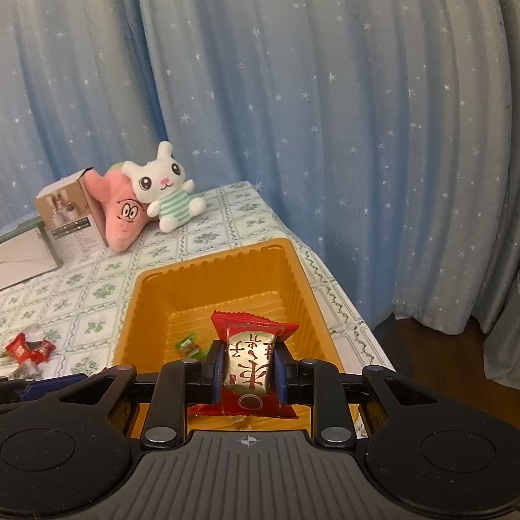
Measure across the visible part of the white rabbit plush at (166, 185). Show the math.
True size ≈ 11.1 cm
Opposite edges: (140, 201), (185, 174)
Size in pixels = √((185 - 140)² + (201 - 174)²) = 52 px
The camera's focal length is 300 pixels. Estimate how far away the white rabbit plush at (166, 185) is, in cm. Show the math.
Distance from the camera = focal length × true size / size in pixels = 300 × 11.1 / 52 = 64.0 cm
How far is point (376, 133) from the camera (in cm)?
72.0
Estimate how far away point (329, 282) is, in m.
0.400
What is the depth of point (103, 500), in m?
0.036
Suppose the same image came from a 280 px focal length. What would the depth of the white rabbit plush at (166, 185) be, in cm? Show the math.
Distance from the camera = focal length × true size / size in pixels = 280 × 11.1 / 52 = 59.8 cm
